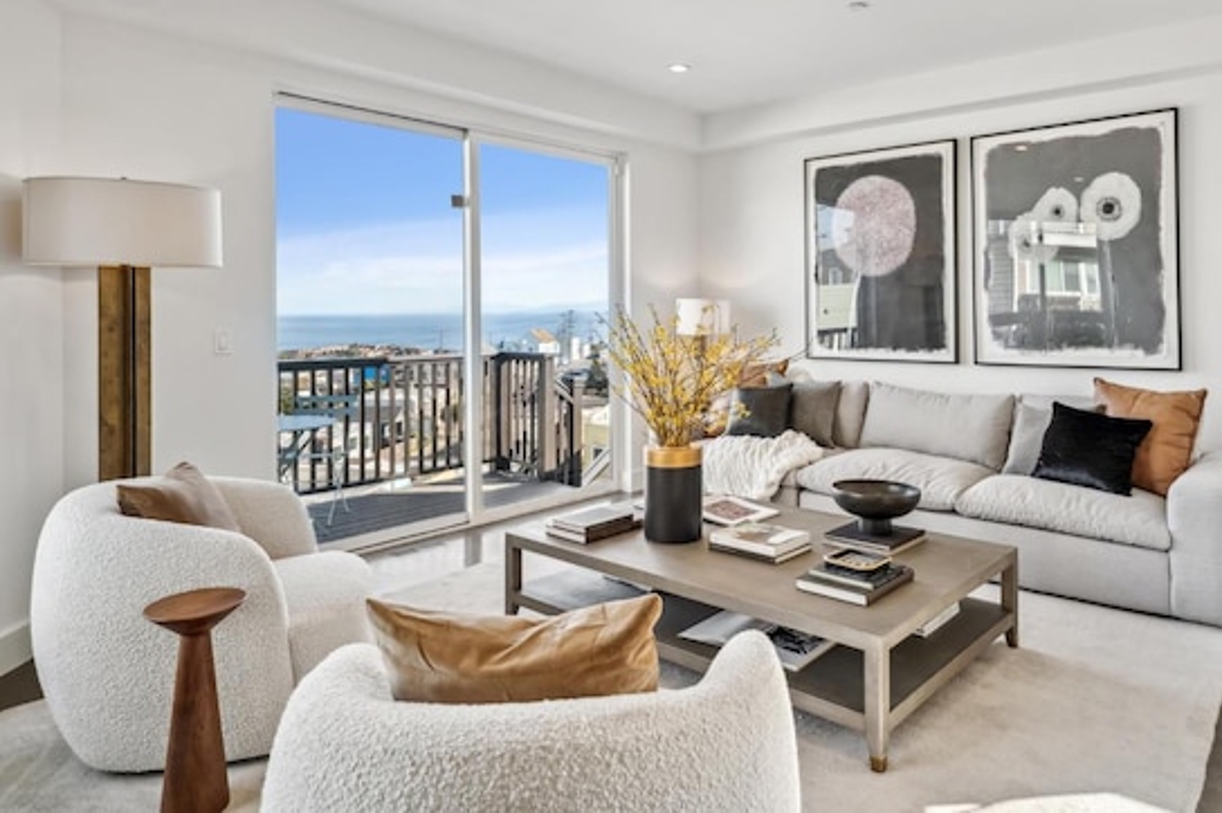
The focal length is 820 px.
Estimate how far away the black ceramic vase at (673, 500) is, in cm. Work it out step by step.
Edge pixels: (674, 446), (672, 545)
Actual size ≈ 35.5 cm
Apparent size = √((674 - 672)² + (545 - 446)²) = 99 px
Distance = focal length × actual size / apparent size = 820 × 35.5 / 99 = 294.0 cm
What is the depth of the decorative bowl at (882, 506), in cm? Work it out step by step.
Edge pixels: (833, 491), (920, 499)
Actual size ≈ 30.2 cm
Apparent size = √((920 - 833)² + (499 - 491)²) = 87 px
Distance = focal length × actual size / apparent size = 820 × 30.2 / 87 = 284.6 cm
